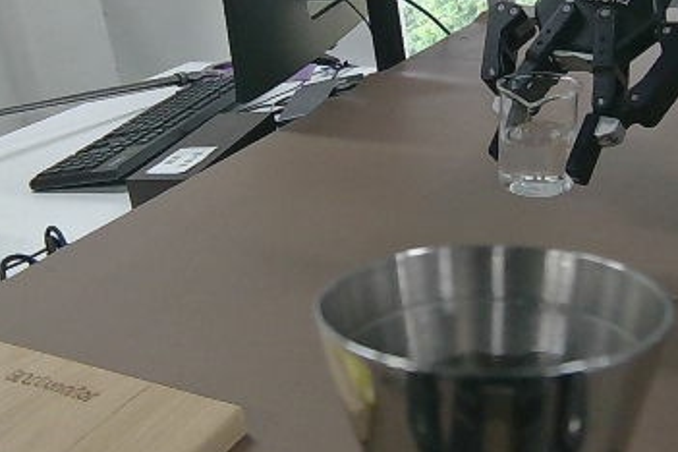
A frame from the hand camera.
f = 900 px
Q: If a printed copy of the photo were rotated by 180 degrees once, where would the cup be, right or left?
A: left
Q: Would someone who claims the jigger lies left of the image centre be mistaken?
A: yes
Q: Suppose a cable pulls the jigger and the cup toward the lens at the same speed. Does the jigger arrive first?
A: yes
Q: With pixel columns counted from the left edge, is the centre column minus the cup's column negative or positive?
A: negative
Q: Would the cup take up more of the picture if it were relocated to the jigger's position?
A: yes
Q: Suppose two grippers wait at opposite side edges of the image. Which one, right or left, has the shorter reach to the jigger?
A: right
